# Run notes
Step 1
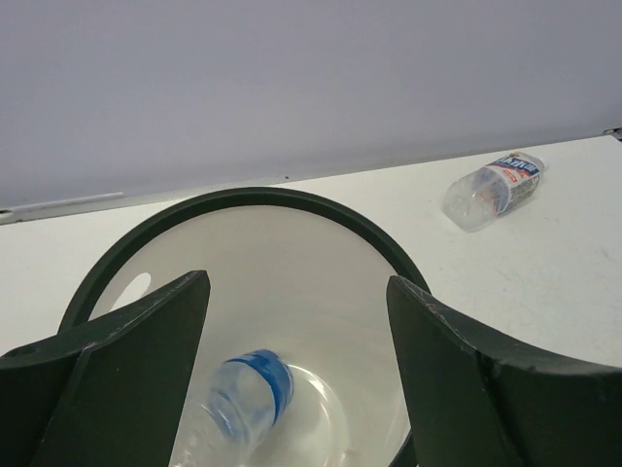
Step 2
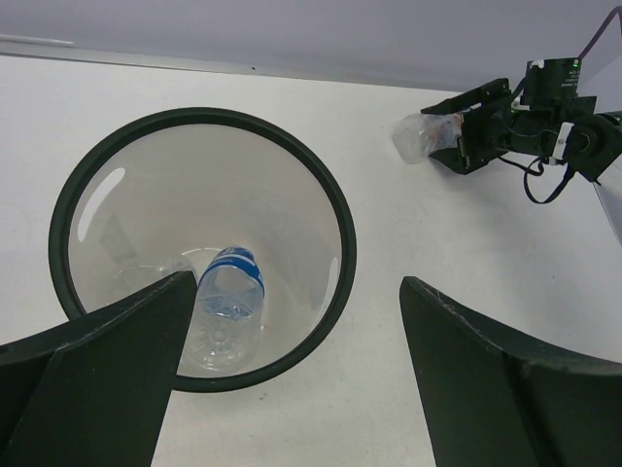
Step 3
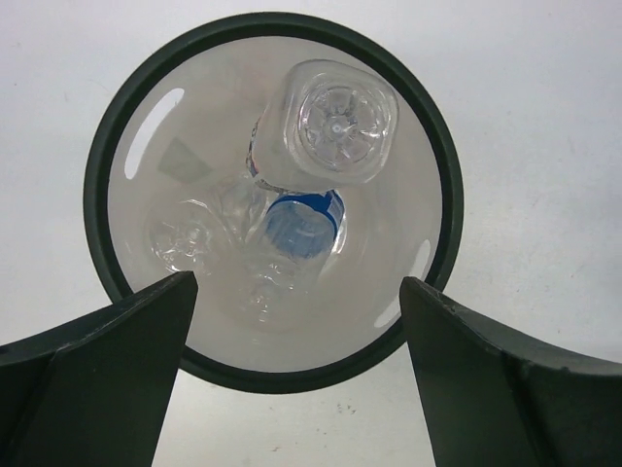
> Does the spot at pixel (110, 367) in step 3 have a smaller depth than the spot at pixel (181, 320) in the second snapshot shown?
Yes
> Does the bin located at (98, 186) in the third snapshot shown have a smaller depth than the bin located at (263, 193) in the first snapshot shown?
Yes
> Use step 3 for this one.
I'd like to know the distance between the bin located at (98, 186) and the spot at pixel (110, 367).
135 millimeters
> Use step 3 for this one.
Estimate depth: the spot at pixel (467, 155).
457 millimeters
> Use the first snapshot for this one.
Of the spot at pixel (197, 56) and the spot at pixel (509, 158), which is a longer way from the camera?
The spot at pixel (509, 158)
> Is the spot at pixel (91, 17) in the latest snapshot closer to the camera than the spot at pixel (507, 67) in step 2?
Yes
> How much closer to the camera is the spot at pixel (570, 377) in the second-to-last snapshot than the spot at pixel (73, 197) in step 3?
376 millimeters
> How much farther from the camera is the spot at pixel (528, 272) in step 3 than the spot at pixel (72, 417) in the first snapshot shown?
394 millimeters
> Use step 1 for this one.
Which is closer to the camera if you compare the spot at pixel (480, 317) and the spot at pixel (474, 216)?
The spot at pixel (480, 317)
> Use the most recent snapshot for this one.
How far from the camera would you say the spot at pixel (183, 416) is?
436 millimeters
